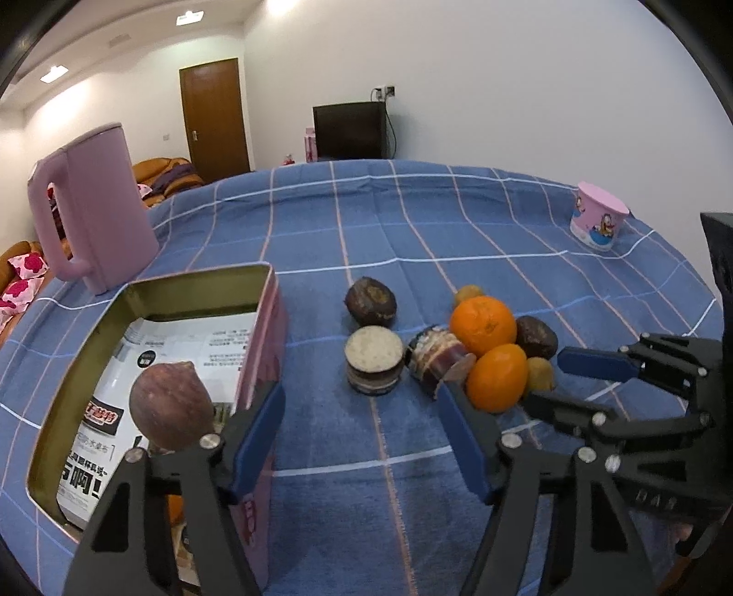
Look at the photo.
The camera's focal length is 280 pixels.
Input: Looking at this photo, what's the depth of the surface at (179, 197), in millimetres? Answer in a sentence.
Output: The surface at (179, 197) has a depth from the camera of 359mm.
Input: Which is farther from the spot the photo was taken from, the surface at (278, 119) or the surface at (251, 161)? Answer in a sentence.
Output: When the surface at (278, 119) and the surface at (251, 161) are compared by camera distance, the farther is the surface at (251, 161).
Input: Which is nearer to the camera, would you say: the surface at (437, 177) or the surface at (266, 464)? Answer in a sentence.
Output: Looking at the surface at (437, 177) and the surface at (266, 464), the camera sits closer to the surface at (266, 464).
Input: From the camera's point of view, is the surface at (237, 431) or the surface at (136, 277) farther away? Answer in a sentence.
Output: Seen from the camera, of the surface at (136, 277) and the surface at (237, 431) the further one is the surface at (136, 277).
Input: I'm wondering how far the surface at (251, 161) is from the surface at (237, 431). (Unit: millimetres) Answer in a sentence.
Output: The 3D distance between the surface at (237, 431) and the surface at (251, 161) comes to 4618mm.
Input: Checking: how far is the surface at (136, 277) from the surface at (266, 464), in millimetres? Answer in a sentence.
Output: The straight-line distance between the surface at (136, 277) and the surface at (266, 464) is 318mm.
